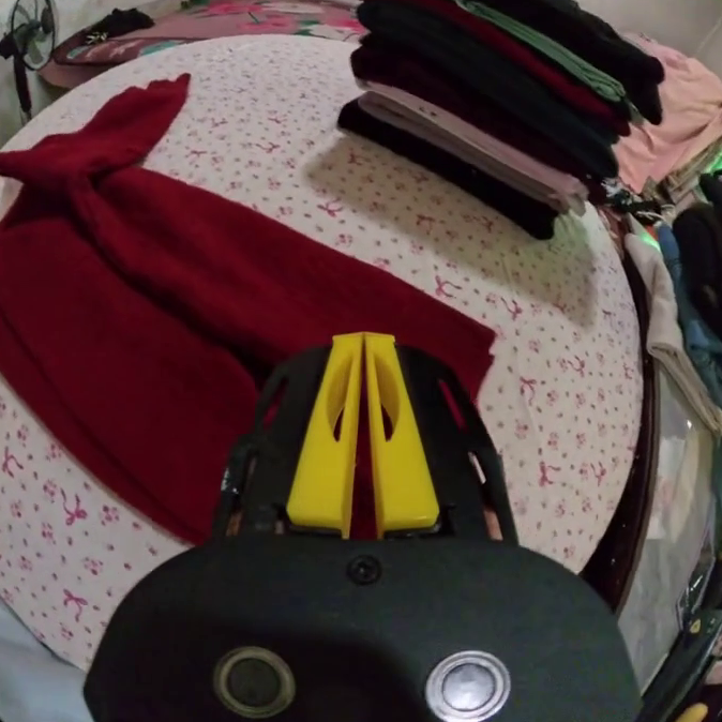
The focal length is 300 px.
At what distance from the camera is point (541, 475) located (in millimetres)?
264

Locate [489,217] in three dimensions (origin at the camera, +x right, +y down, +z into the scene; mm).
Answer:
(184, -201, 375)

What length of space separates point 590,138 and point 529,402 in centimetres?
31.0

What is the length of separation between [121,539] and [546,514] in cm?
38.8

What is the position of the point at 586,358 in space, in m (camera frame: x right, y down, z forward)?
(0.297, 0.001, 0.330)

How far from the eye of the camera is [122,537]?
0.562 feet

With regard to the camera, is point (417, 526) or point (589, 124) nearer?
point (417, 526)

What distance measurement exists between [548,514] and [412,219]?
14.46 inches

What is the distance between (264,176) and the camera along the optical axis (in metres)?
0.314

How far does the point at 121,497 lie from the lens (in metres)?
0.176

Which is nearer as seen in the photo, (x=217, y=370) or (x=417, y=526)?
(x=417, y=526)

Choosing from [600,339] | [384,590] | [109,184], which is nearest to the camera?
[384,590]

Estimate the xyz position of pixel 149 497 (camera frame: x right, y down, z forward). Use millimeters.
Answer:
(-158, 105, 181)

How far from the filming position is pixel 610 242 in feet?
1.514

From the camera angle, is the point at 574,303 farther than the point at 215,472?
Yes

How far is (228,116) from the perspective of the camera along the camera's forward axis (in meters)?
0.348

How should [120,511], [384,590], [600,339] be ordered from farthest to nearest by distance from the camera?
[600,339] > [120,511] > [384,590]

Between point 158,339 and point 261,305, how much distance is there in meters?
0.093

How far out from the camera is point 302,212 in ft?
1.004

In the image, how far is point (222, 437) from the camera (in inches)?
8.22

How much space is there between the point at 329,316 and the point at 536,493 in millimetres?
266

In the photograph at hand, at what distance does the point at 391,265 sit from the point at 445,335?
9.6cm

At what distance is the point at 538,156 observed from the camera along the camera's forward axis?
0.277 metres
